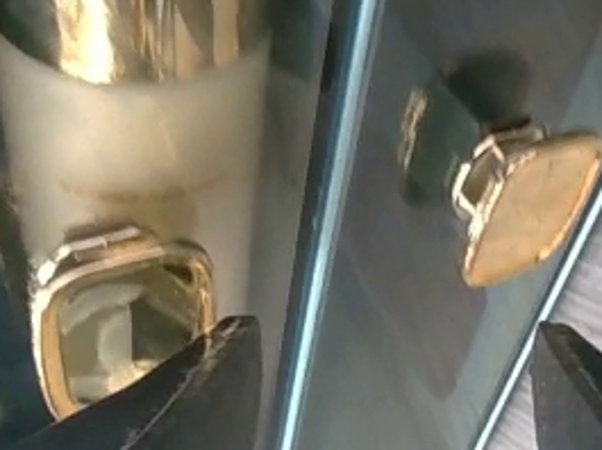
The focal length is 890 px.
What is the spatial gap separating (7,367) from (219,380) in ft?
0.17

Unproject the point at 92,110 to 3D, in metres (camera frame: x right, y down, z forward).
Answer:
(-0.028, -0.015, 0.123)

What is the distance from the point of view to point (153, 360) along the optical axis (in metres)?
0.15

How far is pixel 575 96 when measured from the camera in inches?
6.84

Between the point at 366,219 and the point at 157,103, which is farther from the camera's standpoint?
the point at 366,219

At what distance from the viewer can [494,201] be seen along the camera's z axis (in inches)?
6.32

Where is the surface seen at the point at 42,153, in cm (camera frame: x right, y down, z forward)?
(-3.5, -1.0, 12.7)

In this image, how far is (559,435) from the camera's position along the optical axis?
0.11m

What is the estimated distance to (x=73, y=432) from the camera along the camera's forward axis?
96mm

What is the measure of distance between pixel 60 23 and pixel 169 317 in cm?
5.1

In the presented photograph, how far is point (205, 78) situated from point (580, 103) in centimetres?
8.6

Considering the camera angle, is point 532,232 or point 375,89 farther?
point 532,232

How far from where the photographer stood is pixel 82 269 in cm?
13.2

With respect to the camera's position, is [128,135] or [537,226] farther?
[537,226]

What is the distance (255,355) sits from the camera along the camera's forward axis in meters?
0.14

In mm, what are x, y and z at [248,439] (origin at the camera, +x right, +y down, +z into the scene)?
(-8, 33, 139)

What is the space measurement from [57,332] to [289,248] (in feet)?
0.15

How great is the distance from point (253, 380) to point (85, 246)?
32mm

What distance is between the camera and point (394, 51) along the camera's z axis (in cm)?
14.0

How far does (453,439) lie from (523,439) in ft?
0.07

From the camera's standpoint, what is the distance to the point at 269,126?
144mm
